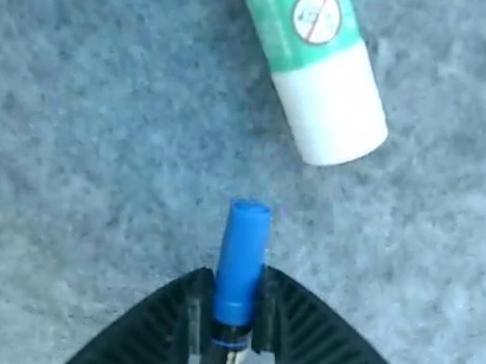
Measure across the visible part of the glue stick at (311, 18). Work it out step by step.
True size: about 1.9 cm
Opposite edges: (259, 36), (351, 5)
Size in pixels = sqrt((351 - 259)^2 + (36 - 5)^2) = 97 px
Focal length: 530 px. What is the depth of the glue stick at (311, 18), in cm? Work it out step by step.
Depth = focal length * true size / size in pixels = 530 * 1.9 / 97 = 10.4 cm
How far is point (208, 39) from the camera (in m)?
0.12
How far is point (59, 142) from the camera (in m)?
0.13
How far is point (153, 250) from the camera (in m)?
0.14
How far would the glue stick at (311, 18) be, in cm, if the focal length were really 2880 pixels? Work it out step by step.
Depth = focal length * true size / size in pixels = 2880 * 1.9 / 97 = 56.4 cm
